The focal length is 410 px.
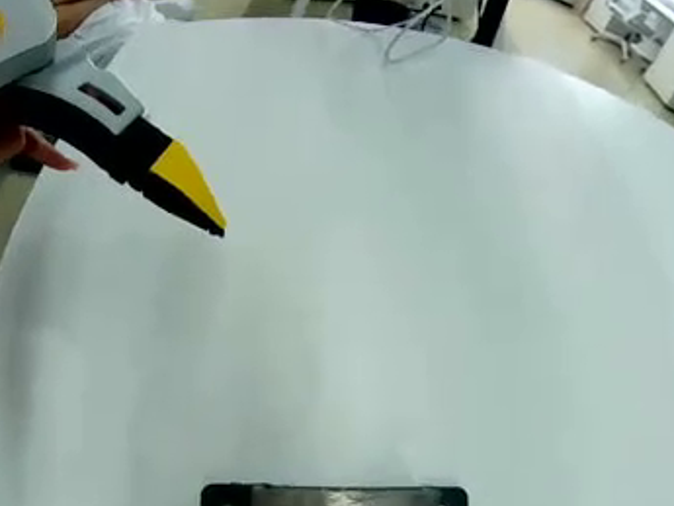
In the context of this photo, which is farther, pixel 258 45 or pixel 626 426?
pixel 258 45

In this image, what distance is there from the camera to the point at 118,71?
1.259 feet

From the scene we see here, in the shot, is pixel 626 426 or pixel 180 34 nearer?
pixel 626 426

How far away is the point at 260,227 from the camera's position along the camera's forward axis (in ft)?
0.877

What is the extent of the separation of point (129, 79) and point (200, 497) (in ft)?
1.314

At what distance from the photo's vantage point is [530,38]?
2.676 m

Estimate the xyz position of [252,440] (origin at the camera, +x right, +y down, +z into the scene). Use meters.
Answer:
(-0.043, 0.094, 0.190)

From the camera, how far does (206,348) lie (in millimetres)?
216

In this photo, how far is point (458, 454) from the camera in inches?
7.74

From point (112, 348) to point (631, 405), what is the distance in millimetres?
346

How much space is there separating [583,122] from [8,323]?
595mm

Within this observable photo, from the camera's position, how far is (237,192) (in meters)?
0.283

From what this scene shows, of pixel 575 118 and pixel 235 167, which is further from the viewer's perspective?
pixel 575 118

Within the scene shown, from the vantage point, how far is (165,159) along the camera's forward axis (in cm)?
17.4

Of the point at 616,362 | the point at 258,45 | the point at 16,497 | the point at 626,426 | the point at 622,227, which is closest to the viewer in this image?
the point at 16,497

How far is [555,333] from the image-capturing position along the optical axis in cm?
24.8

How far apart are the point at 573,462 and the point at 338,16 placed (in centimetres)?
260.0

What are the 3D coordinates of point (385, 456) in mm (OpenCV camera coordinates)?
(26, 103, 193)

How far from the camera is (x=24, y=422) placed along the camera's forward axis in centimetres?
17.7

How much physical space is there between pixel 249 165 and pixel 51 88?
6.56 inches

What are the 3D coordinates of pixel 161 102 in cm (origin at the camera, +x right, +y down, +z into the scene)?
(-15.6, -14.9, 34.5)

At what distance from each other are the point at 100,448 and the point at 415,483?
17.2 centimetres

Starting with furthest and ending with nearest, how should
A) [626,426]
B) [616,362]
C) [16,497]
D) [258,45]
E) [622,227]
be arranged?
[258,45]
[622,227]
[616,362]
[626,426]
[16,497]
